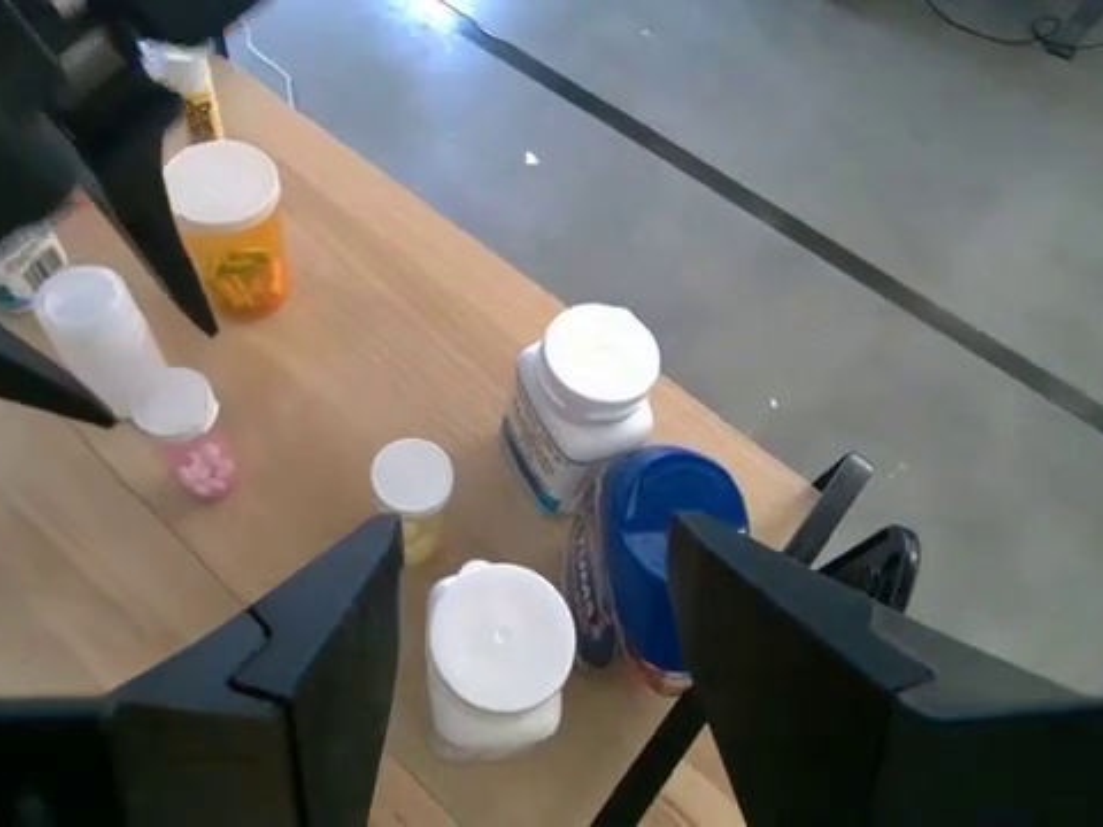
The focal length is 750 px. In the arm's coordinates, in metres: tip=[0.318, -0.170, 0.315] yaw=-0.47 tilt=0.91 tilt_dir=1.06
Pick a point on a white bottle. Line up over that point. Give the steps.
White bottle: at (497, 658)
Spot straight below the gripper: (496, 678)
Error right in the picture ≈ 0.001 m
Error up in the picture ≈ 0.005 m
Picture right, in the arm's axes = (cos(yaw), sin(yaw)) = (cos(-0.47), sin(-0.47)) = (0.892, -0.453)
Picture up, in the arm's axes = (-sin(yaw), cos(yaw)) = (0.453, 0.892)
Move = error right * picture right + error up * picture up = 0.001 * (0.892, -0.453) + 0.005 * (0.453, 0.892) = (0.003, 0.004) m
Goal = tip + move = (0.318, -0.170) + (0.003, 0.004) = (0.321, -0.166) m
Distance to move = sqrt(0.003^2 + 0.004^2) = 0.005 m
Lined up before the move (within 0.02 m)? 0.005 < 0.02, so yes
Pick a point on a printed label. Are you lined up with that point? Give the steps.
Printed label: at (541, 453)
Spot straight below the gripper: (496, 678)
Error right in the picture ≈ 0.020 m
Error up in the picture ≈ 0.088 m
Picture right, in the arm's axes = (cos(yaw), sin(yaw)) = (cos(-0.47), sin(-0.47)) = (0.892, -0.453)
Picture up, in the arm's axes = (-sin(yaw), cos(yaw)) = (0.453, 0.892)
Move = error right * picture right + error up * picture up = 0.020 * (0.892, -0.453) + 0.088 * (0.453, 0.892) = (0.058, 0.069) m
Goal = tip + move = (0.318, -0.170) + (0.058, 0.069) = (0.376, -0.101) m
Distance to move = sqrt(0.058^2 + 0.069^2) = 0.090 m
Lined up (within 0.02 m)? 0.090 >= 0.02, so no
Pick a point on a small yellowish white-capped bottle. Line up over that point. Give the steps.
Small yellowish white-capped bottle: at (412, 488)
Spot straight below the gripper: (496, 678)
Error right in the picture ≈ -0.024 m
Error up in the picture ≈ 0.063 m
Picture right, in the arm's axes = (cos(yaw), sin(yaw)) = (cos(-0.47), sin(-0.47)) = (0.892, -0.453)
Picture up, in the arm's axes = (-sin(yaw), cos(yaw)) = (0.453, 0.892)
Move = error right * picture right + error up * picture up = -0.024 * (0.892, -0.453) + 0.063 * (0.453, 0.892) = (0.007, 0.067) m
Goal = tip + move = (0.318, -0.170) + (0.007, 0.067) = (0.325, -0.103) m
Distance to move = sqrt(0.007^2 + 0.067^2) = 0.067 m
Lined up before the move (within 0.02 m)? 0.067 >= 0.02, so no
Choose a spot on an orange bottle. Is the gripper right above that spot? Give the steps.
Orange bottle: at (226, 223)
Spot straight below the gripper: (496, 678)
Error right in the picture ≈ -0.100 m
Error up in the picture ≈ 0.168 m
Picture right, in the arm's axes = (cos(yaw), sin(yaw)) = (cos(-0.47), sin(-0.47)) = (0.892, -0.453)
Picture up, in the arm's axes = (-sin(yaw), cos(yaw)) = (0.453, 0.892)
Move = error right * picture right + error up * picture up = -0.100 * (0.892, -0.453) + 0.168 * (0.453, 0.892) = (-0.013, 0.195) m
Goal = tip + move = (0.318, -0.170) + (-0.013, 0.195) = (0.305, 0.025) m
Distance to move = sqrt((-0.013)^2 + 0.195^2) = 0.195 m
Lined up (within 0.02 m)? 0.195 >= 0.02, so no
